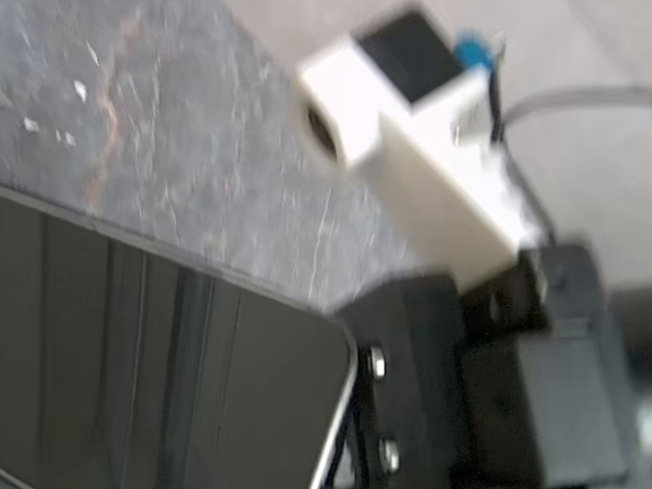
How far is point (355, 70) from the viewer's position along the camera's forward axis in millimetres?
171

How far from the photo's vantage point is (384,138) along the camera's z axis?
0.568 ft

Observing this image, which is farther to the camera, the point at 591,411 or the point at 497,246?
the point at 497,246

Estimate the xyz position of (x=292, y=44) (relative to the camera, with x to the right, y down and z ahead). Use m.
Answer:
(-0.038, -0.183, 0.551)

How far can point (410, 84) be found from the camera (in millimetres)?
172

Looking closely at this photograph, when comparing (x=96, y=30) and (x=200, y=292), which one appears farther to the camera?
(x=96, y=30)

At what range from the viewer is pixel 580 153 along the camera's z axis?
1.807 feet

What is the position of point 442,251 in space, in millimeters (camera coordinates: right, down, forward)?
(34, 2, 180)

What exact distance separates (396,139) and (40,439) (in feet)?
0.427

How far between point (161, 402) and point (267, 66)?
0.399 m

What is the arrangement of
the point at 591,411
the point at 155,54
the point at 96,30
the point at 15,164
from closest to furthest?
the point at 591,411, the point at 15,164, the point at 96,30, the point at 155,54

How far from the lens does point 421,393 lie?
138 millimetres

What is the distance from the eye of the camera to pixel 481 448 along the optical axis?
13.3cm

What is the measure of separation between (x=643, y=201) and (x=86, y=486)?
0.555 meters

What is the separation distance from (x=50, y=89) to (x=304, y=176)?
0.212 metres

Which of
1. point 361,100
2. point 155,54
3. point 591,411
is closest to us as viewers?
point 591,411

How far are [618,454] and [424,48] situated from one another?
0.114 metres

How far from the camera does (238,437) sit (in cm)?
13.4

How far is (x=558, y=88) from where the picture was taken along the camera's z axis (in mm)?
522

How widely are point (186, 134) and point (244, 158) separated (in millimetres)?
52

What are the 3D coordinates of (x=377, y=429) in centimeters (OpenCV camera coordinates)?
(1.2, 4.3, 13.9)

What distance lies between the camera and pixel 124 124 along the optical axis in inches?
13.87

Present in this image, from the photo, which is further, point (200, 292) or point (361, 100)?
point (361, 100)
